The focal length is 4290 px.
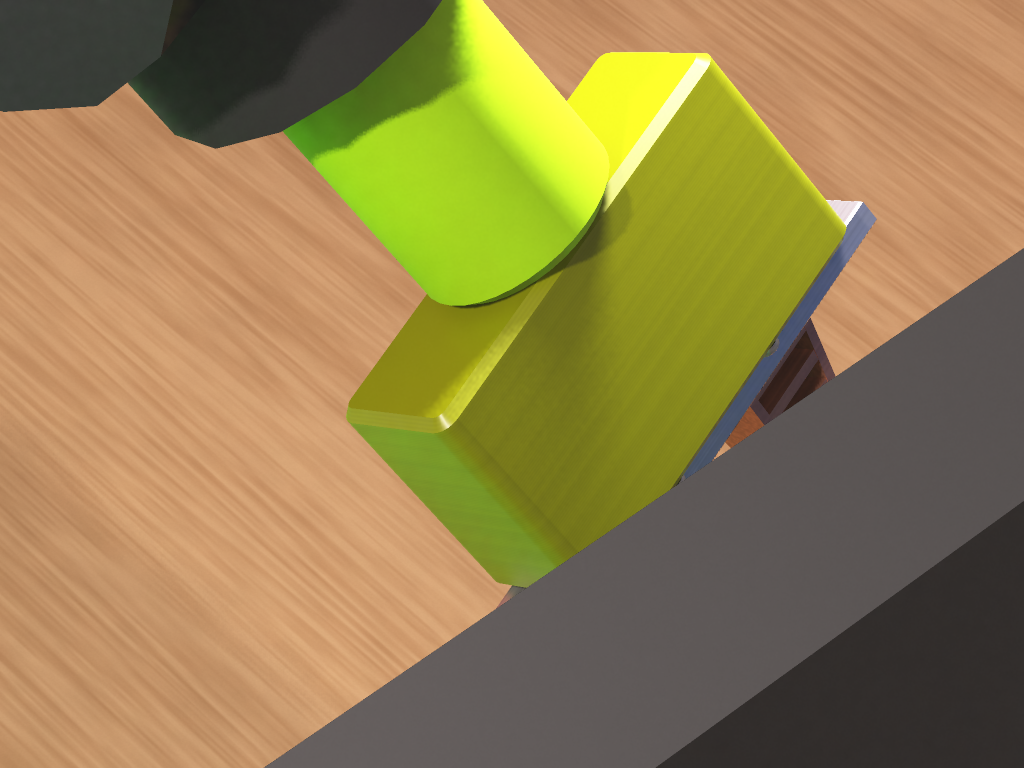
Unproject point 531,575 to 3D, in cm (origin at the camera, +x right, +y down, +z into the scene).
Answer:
(0.4, 3.6, 80.0)

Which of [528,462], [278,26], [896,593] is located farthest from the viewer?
[528,462]

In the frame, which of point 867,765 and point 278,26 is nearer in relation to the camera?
point 867,765

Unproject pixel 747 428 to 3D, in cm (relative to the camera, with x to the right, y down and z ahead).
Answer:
(4.6, 0.9, 82.9)

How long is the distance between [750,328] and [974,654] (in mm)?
450

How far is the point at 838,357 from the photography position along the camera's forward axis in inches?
77.59

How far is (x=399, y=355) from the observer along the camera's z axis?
79.1 centimetres

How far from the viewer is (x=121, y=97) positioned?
208.1 cm

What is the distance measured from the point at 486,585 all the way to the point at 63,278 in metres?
0.27

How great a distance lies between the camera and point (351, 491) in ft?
6.26

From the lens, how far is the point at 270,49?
0.73 metres

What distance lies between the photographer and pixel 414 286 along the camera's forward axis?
199.7cm

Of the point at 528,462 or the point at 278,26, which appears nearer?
the point at 278,26

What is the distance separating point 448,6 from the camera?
75.6 centimetres

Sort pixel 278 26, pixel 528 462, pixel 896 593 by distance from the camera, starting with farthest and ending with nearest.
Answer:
pixel 528 462, pixel 278 26, pixel 896 593

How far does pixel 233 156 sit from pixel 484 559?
126.2 cm

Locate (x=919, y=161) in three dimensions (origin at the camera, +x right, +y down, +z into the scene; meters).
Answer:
(0.196, -0.107, 2.060)

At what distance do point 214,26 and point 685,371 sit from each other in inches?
4.95

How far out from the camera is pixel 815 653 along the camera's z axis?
0.34 meters

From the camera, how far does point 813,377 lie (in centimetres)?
83.6

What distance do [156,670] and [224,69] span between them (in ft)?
3.69

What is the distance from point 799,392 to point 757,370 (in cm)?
2.1
